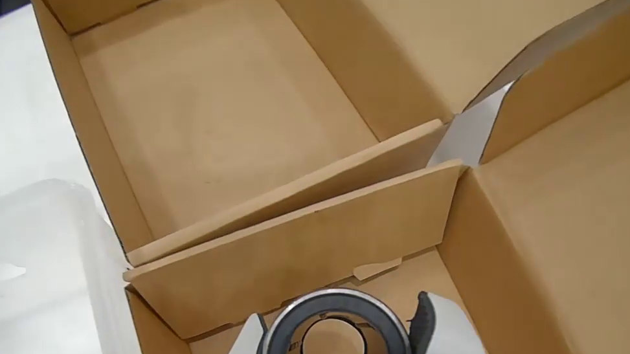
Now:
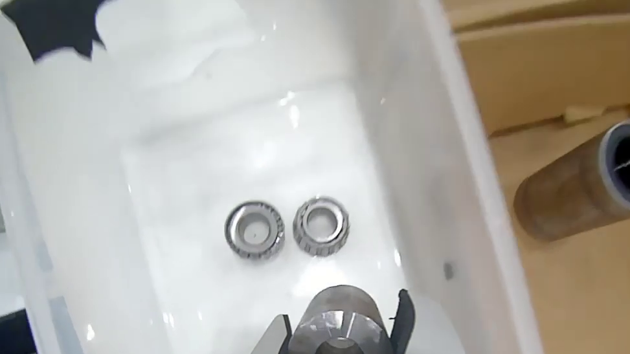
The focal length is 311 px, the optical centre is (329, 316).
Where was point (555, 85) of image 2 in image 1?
[318, 261]
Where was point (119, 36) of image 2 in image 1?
out of view
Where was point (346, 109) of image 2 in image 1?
hidden
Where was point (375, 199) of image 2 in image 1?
out of view
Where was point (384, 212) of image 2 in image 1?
out of view
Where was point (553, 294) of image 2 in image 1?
out of view
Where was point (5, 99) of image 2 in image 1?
out of view
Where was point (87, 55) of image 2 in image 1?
out of view
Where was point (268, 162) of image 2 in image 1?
out of view
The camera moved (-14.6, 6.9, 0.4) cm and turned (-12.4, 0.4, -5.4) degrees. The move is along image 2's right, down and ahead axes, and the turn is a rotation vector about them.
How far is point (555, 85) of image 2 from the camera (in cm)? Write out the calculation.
In image 1: (318, 261)
Lens distortion: too large to triangulate
Estimated depth ~ 18.0 cm
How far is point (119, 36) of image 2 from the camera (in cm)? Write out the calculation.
In image 1: out of view, so can't triangulate
Estimated depth ~ 13.7 cm
